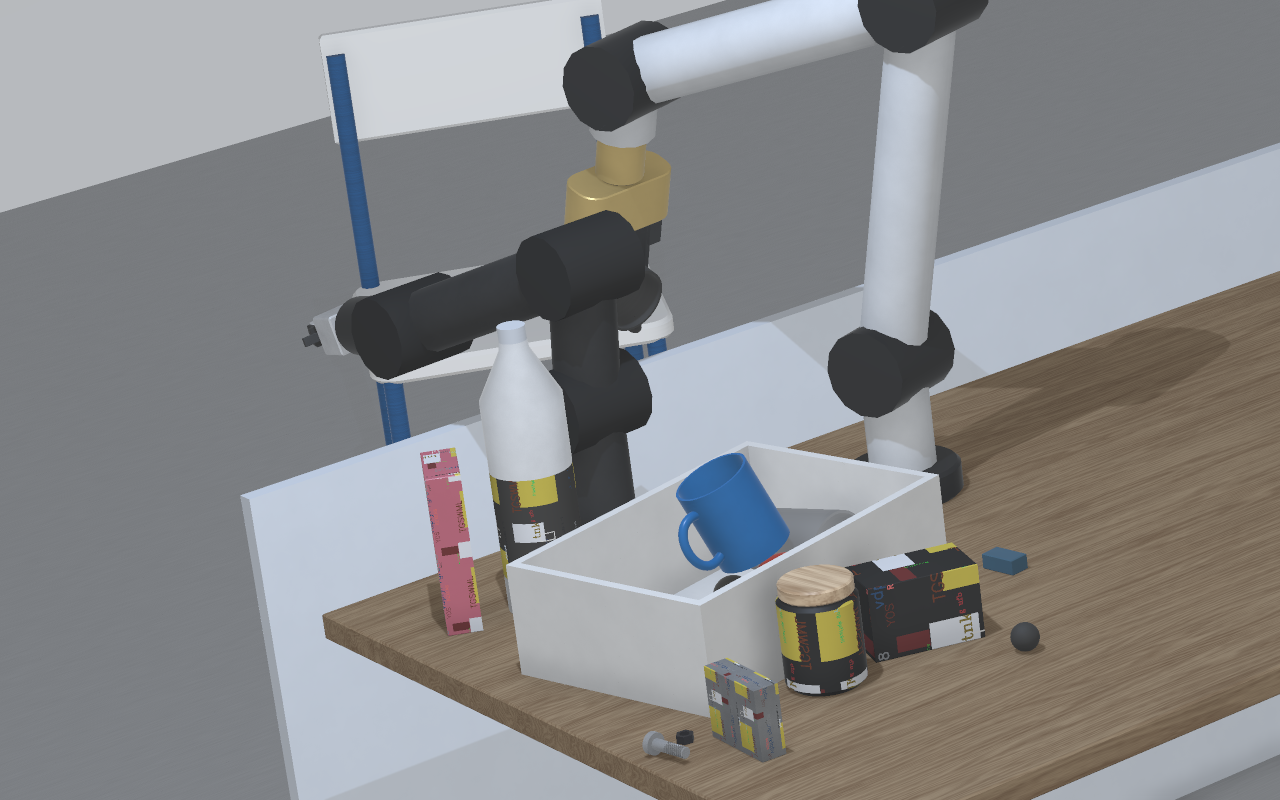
Of the box located at (745, 709) and the spot at pixel (759, 305), the one farther from the camera is the spot at pixel (759, 305).
Of the jar located at (821, 630) and the spot at pixel (1162, 348), the one farther from the camera is the spot at pixel (1162, 348).
Of the spot at pixel (667, 501) and the spot at pixel (72, 769), the one farther from the camera is the spot at pixel (72, 769).
The camera depth at the spot at pixel (1129, 662) is 4.32 m.
The camera sees the spot at pixel (439, 536) at a depth of 4.57 m.
The 3D distance between the box located at (745, 709) and the jar located at (821, 630) comes to 0.15 m.
The camera is separated from the spot at pixel (467, 294) by 4.75 m.
The vector from the spot at pixel (467, 294) to the spot at pixel (1129, 662) has a length of 0.88 m.
